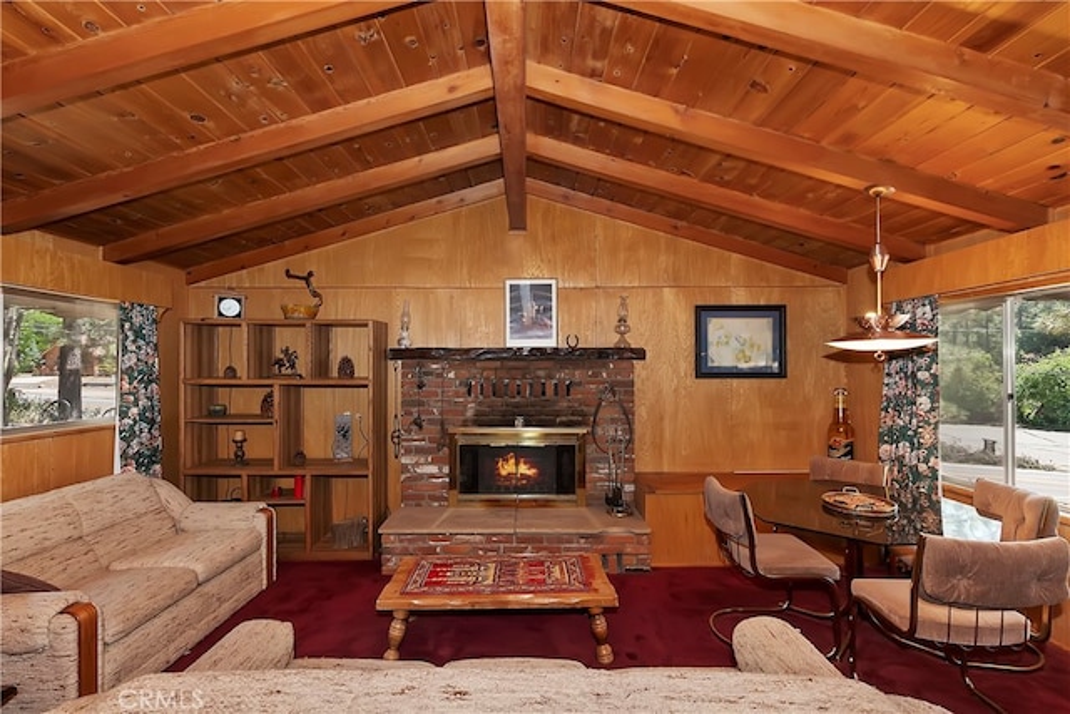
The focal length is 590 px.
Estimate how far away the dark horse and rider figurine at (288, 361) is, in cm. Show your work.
Endpoints: (287, 345), (287, 376)
Actual size ≈ 26.4 cm
Apparent size = 376 - 345 = 31 px
Depth = focal length × actual size / apparent size = 590 × 26.4 / 31 = 502.5 cm
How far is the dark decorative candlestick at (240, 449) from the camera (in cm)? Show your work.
Endpoints: (239, 430), (239, 465)
Actual size ≈ 28.9 cm
Apparent size = 465 - 430 = 35 px
Depth = focal length × actual size / apparent size = 590 × 28.9 / 35 = 487.2 cm
